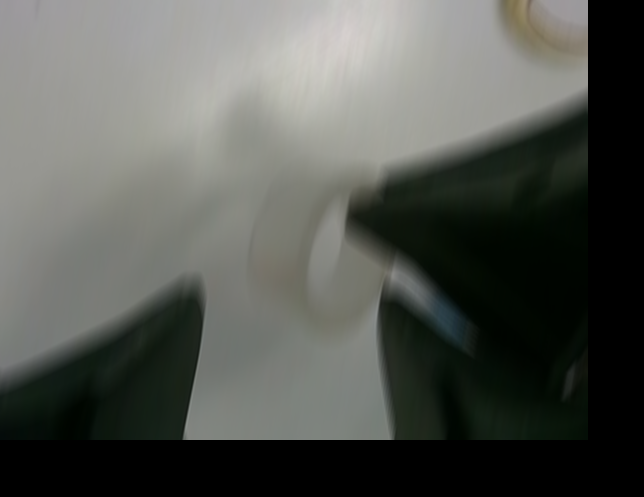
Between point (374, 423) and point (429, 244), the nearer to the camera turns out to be point (429, 244).
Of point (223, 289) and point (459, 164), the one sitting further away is point (223, 289).
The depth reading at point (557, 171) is 0.099 m.
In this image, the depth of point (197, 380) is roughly 0.326 m.
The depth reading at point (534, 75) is 0.354 m.
